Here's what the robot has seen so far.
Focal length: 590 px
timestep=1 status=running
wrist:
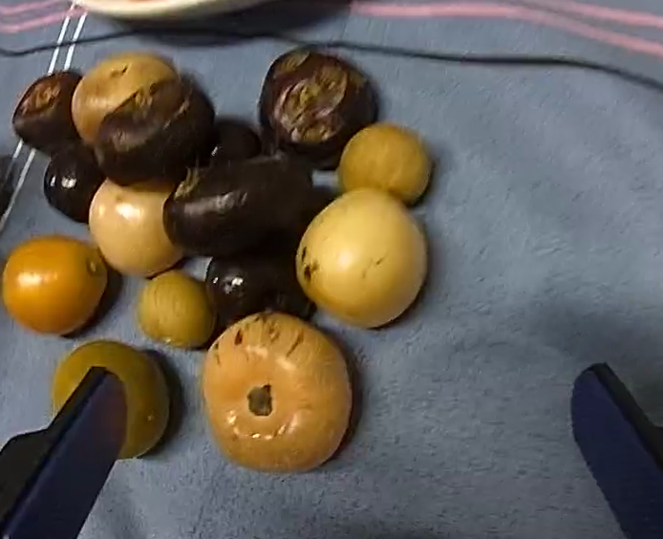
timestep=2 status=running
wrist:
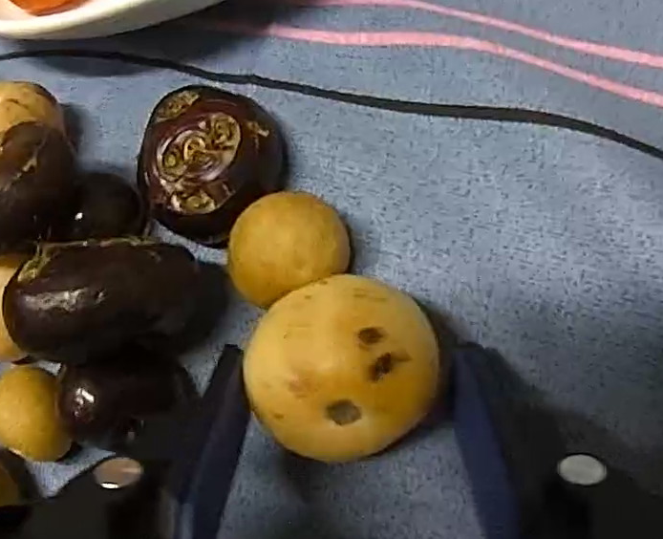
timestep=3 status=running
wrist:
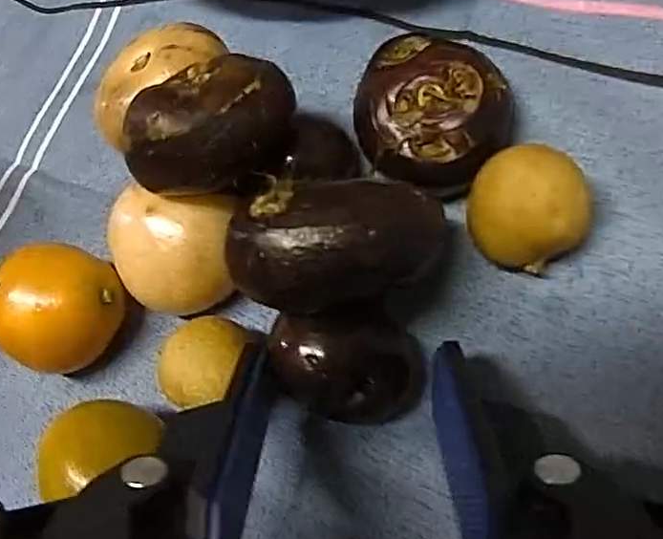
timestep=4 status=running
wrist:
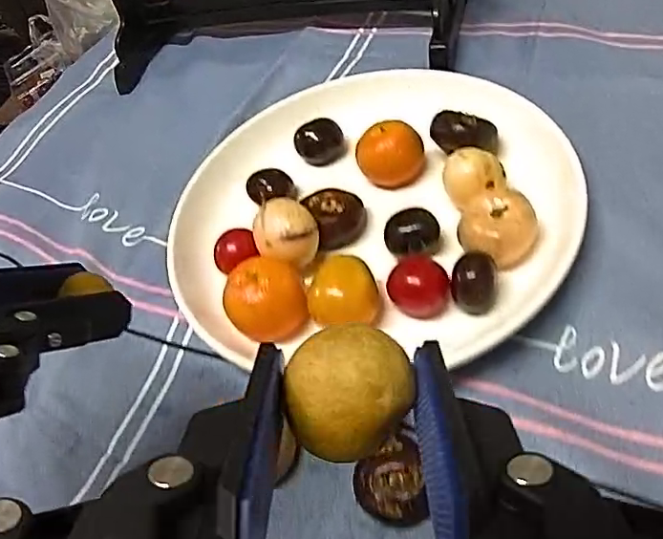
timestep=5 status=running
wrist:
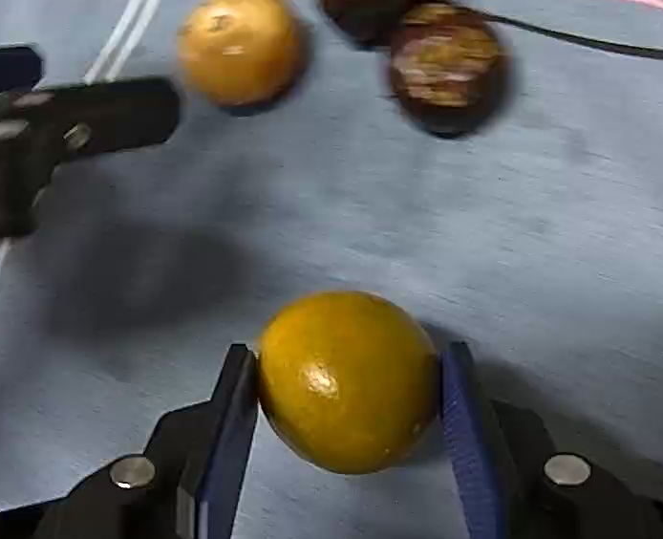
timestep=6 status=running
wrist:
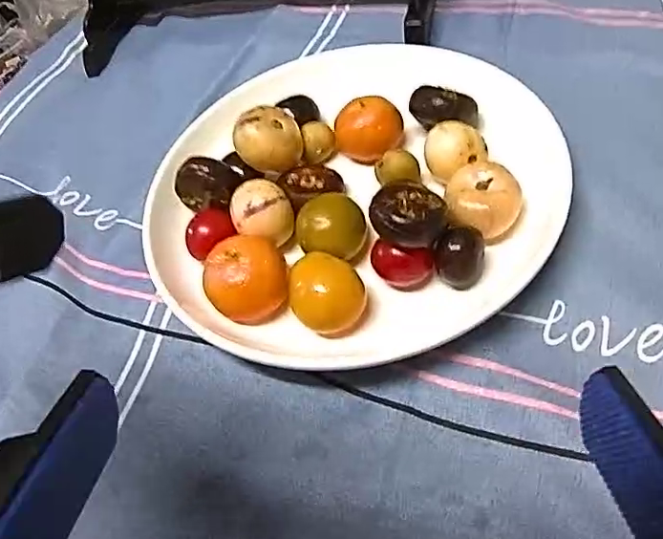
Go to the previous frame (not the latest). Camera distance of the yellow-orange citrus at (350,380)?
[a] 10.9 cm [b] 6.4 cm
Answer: [a]
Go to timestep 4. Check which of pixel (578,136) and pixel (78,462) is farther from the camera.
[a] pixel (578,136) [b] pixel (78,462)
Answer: [a]
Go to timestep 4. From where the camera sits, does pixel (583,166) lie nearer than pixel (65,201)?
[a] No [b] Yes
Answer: [b]
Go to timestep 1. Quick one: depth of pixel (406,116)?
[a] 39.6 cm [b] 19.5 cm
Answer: [b]
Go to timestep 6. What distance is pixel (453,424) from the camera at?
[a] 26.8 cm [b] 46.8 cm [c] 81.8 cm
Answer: [a]
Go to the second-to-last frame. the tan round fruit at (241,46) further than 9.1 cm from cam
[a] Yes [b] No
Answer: [a]
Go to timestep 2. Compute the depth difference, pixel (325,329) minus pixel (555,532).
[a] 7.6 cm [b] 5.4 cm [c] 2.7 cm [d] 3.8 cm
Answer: [d]
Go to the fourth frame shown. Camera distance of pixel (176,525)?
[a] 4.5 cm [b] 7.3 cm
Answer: [b]
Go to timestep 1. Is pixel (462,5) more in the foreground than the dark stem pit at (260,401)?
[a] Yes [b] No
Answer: [b]
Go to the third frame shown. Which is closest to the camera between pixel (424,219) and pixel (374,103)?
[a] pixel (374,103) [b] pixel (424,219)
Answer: [b]
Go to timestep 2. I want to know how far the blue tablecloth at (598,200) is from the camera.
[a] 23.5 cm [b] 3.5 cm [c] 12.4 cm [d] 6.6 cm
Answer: [c]
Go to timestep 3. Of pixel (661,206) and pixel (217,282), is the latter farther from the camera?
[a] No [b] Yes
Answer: [b]
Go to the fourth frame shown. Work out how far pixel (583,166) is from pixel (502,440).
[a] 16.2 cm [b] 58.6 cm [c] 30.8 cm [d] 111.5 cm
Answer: [c]
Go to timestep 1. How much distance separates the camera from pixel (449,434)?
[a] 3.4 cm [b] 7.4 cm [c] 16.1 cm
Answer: [c]
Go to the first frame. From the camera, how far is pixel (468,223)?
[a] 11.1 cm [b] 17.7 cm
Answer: [b]
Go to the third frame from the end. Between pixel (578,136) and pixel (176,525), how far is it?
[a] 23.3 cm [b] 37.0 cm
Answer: [b]
